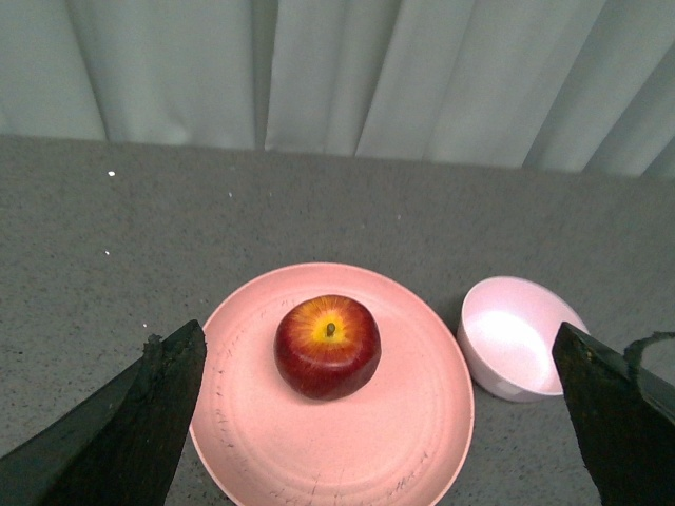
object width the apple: 0.08m.
